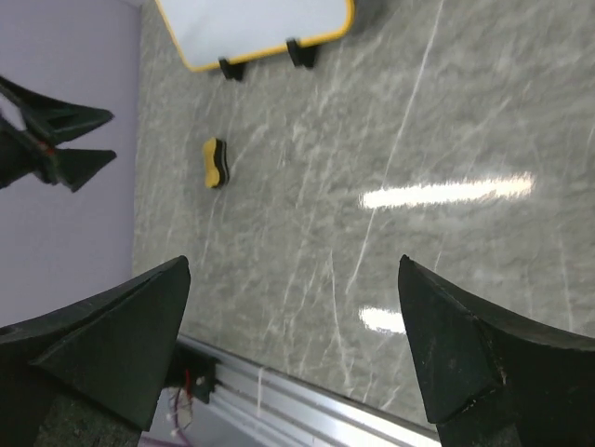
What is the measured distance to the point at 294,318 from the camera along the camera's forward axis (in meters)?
0.43

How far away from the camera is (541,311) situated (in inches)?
9.93

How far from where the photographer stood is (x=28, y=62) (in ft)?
2.34

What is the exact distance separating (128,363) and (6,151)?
1.461 ft

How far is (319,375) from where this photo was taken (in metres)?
0.40

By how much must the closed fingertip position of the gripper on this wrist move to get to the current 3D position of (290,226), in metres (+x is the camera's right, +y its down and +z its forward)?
(-0.012, -0.012, 0.292)

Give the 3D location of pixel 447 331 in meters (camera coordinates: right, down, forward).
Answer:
(0.038, 0.029, 0.096)

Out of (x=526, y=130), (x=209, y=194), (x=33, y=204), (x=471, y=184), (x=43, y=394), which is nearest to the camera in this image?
(x=43, y=394)

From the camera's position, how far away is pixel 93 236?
78.5 cm

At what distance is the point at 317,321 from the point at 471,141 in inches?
9.41

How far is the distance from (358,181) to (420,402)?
0.691 feet

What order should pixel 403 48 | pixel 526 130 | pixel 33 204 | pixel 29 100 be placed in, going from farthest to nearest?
pixel 33 204, pixel 29 100, pixel 403 48, pixel 526 130

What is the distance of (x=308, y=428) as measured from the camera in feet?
1.32

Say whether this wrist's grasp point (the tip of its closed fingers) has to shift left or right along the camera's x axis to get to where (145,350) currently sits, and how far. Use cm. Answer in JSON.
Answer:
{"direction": "left", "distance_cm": 4.3}

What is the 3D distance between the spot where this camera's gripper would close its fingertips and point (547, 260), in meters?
0.20

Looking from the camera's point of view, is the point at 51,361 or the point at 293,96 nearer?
the point at 51,361

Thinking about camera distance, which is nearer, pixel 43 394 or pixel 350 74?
pixel 43 394

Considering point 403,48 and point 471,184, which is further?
point 403,48

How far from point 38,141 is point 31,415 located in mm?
464

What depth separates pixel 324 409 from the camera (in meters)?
0.39

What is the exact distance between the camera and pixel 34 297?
2.338 ft

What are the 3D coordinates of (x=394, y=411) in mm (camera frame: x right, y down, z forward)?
(82, 172, 329)

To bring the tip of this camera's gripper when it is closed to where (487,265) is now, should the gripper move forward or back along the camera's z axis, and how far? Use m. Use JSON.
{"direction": "forward", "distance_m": 0.130}

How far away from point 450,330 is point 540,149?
0.22m

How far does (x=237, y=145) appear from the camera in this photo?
52.9cm

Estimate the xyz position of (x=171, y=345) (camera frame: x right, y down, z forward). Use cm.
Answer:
(-4.8, 4.5, 13.2)

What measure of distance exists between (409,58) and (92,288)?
0.77 meters
